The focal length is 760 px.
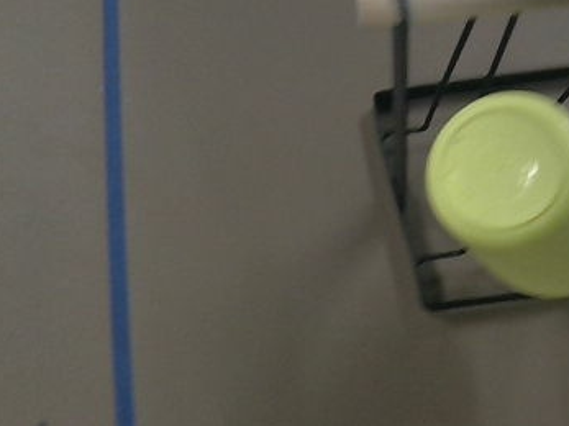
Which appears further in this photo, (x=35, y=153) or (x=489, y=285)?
(x=35, y=153)

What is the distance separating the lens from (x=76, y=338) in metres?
0.422

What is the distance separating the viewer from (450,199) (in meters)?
0.267

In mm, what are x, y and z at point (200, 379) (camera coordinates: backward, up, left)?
(-404, -88, 44)

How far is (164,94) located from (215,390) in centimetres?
18.1

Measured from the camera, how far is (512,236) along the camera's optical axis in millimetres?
257

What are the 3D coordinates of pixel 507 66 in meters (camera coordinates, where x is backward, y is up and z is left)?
(-0.446, 0.087, -0.132)

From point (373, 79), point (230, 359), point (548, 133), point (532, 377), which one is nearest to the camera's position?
point (548, 133)

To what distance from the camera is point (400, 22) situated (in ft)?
0.893

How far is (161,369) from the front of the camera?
0.409 meters

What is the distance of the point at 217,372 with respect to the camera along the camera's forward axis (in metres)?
0.404

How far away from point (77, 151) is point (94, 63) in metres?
0.059

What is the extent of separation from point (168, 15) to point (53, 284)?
0.589ft

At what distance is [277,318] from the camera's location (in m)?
0.410

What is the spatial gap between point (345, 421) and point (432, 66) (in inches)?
8.43

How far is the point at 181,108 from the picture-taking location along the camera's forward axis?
0.464m

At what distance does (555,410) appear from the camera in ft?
1.223

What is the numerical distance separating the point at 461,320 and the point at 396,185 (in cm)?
8.3

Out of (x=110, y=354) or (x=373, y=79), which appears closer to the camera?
(x=110, y=354)

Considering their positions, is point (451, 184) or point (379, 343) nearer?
point (451, 184)

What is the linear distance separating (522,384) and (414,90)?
179 millimetres

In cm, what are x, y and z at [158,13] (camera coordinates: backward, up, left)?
(-49.0, 12.3, 7.7)

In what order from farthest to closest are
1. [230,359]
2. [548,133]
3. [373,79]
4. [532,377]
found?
[373,79]
[230,359]
[532,377]
[548,133]
